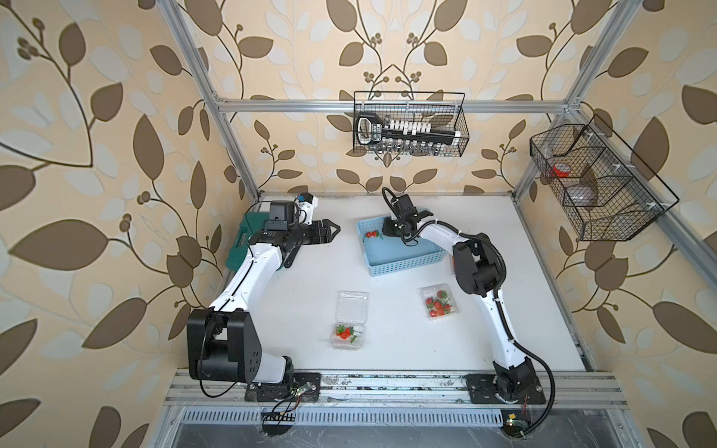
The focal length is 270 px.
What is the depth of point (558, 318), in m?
0.895
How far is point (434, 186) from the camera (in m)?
1.241
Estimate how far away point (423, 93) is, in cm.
92.6
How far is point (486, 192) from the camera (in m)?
1.268
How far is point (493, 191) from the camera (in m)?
1.265
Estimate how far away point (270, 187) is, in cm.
126.0
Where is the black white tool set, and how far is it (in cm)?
(371, 131), 86.2 cm
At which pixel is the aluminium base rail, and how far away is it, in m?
(570, 389), 0.771 m
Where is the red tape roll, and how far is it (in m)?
(561, 170), 0.828 m
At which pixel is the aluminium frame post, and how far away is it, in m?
(172, 9), 0.733 m
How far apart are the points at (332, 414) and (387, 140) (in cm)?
80.6
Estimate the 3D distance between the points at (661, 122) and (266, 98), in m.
1.100
